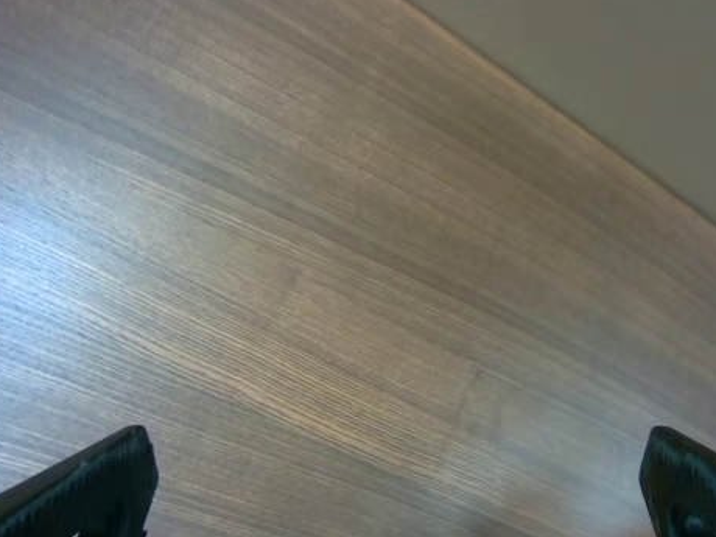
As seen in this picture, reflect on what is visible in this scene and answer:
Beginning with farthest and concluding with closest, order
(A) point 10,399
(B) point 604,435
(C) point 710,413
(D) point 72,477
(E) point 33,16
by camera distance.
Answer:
(C) point 710,413
(B) point 604,435
(E) point 33,16
(A) point 10,399
(D) point 72,477

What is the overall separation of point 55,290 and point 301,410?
0.175 metres

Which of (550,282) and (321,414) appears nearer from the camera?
(321,414)

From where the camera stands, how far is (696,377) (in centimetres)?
48.3

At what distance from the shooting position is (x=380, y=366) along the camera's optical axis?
1.262ft

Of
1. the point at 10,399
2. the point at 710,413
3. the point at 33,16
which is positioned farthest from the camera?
the point at 710,413

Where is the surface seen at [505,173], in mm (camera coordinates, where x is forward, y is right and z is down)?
(463, 138, -89)

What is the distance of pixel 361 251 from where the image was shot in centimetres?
40.2

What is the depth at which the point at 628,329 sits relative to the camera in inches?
18.44

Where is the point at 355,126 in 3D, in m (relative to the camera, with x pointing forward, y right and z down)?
(0.426, -0.001, -0.118)

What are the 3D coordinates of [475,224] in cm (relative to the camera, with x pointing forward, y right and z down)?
(44.1, 10.5, -3.9)

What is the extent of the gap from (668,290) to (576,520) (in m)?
0.252

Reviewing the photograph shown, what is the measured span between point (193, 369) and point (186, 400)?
20 millimetres

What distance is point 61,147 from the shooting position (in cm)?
35.3

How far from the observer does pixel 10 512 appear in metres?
0.066

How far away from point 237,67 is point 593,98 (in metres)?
0.329

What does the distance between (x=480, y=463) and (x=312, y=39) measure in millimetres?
375

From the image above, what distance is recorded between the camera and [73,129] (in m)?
0.358

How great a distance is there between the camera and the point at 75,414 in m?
0.319

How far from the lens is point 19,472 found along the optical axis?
30.5 cm

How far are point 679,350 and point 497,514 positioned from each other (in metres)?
0.262

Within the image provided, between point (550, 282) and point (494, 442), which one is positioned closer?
point (494, 442)
